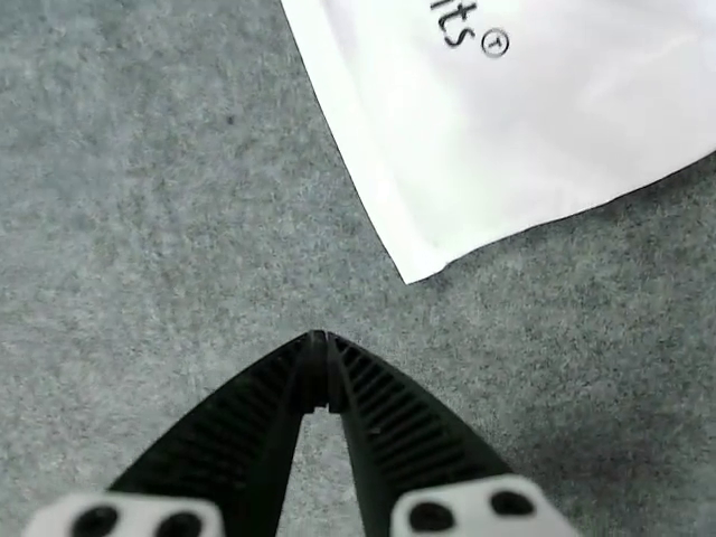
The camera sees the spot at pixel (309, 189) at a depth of 9.1 in.
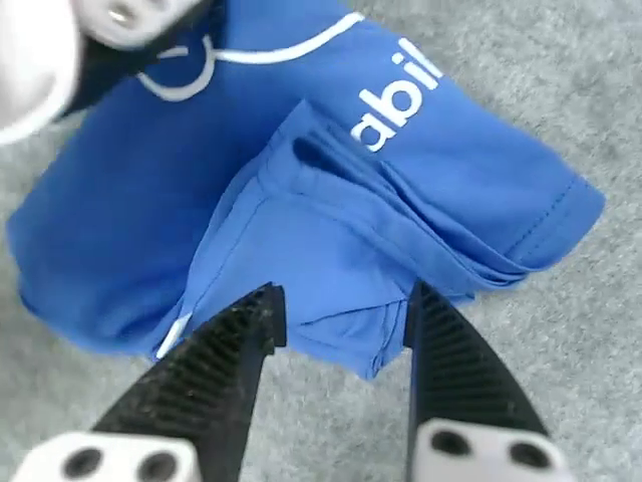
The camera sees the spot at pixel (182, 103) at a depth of 7.1 in.
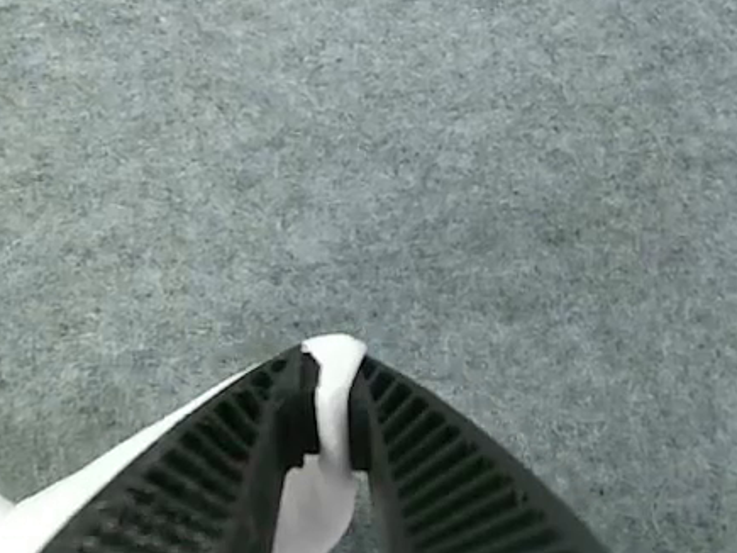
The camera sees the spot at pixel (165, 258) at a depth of 9.7 in.
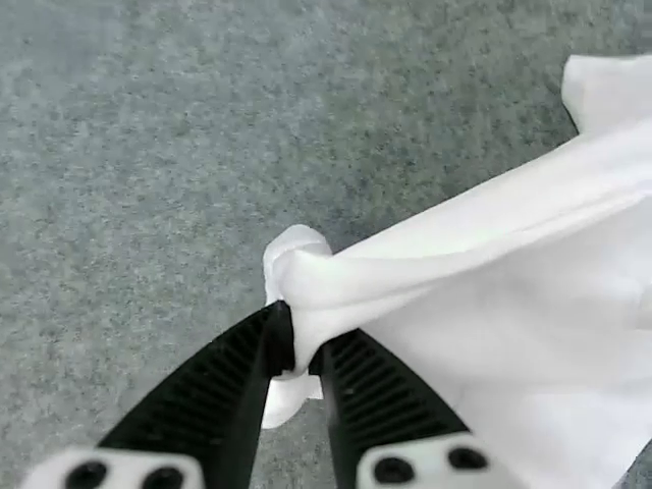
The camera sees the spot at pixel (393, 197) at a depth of 9.6 in.
